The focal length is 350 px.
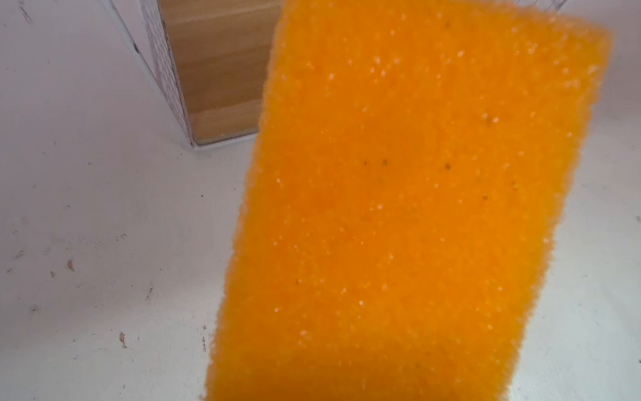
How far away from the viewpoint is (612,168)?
0.332 meters

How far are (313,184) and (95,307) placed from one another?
0.855ft

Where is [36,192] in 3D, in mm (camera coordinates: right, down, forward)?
(-212, -5, 278)

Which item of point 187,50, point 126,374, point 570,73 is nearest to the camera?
point 570,73

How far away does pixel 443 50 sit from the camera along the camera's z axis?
6.9 centimetres

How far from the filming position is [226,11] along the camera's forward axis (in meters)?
0.314

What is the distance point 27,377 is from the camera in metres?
0.247

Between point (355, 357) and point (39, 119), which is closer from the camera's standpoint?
point (355, 357)

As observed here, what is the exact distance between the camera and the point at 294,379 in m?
0.073

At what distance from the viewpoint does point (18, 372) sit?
0.248 m

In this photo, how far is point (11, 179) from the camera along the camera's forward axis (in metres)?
0.278

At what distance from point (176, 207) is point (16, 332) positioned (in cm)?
13.2

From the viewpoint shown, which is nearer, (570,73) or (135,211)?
(570,73)

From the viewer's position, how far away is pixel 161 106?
30.2 cm

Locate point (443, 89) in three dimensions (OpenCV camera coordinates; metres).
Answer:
(0.025, -0.020, 0.069)

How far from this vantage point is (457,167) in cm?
6.9

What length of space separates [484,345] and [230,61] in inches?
11.45

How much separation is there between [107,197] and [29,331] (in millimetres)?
101

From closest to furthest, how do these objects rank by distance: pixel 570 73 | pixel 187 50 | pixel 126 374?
pixel 570 73
pixel 126 374
pixel 187 50

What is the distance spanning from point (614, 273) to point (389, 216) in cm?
35.7

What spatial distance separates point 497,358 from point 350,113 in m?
0.057

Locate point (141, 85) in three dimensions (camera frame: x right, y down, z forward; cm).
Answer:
(-14.6, -8.7, 30.5)

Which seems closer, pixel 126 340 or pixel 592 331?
pixel 126 340
